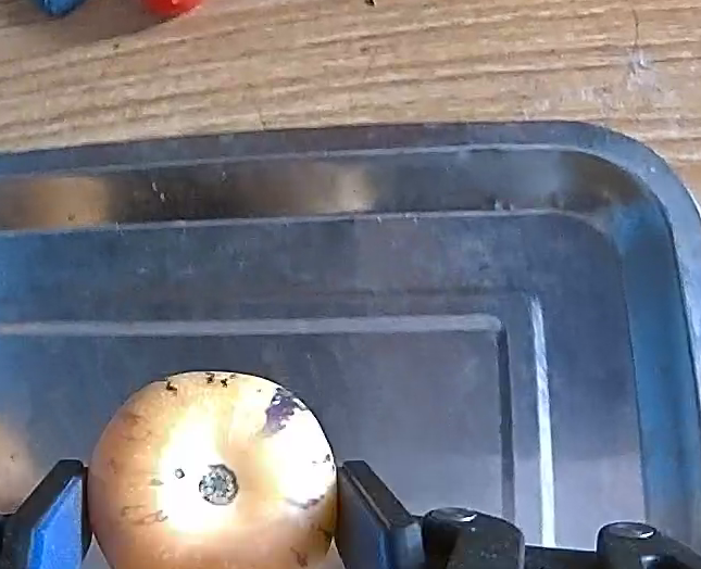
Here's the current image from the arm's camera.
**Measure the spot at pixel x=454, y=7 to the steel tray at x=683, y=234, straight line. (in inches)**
around 4.4 inches

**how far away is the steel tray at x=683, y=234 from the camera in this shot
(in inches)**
around 7.4 inches

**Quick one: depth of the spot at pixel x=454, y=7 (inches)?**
around 10.1 inches

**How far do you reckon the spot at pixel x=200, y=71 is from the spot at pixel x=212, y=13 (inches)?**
around 1.1 inches

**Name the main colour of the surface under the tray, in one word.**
Brown

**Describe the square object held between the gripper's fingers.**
It's round, not square.

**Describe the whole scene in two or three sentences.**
A gripper with two dark and blue fingers holds a round, shiny, golden object with dark marks over a metal tray. The tray has raised ridges and rounded corners, and it rests on a wood-grain surface. Parts of a blue object and a red object show at the top edge.

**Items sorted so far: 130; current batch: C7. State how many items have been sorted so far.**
So far, 130 items have been sorted.

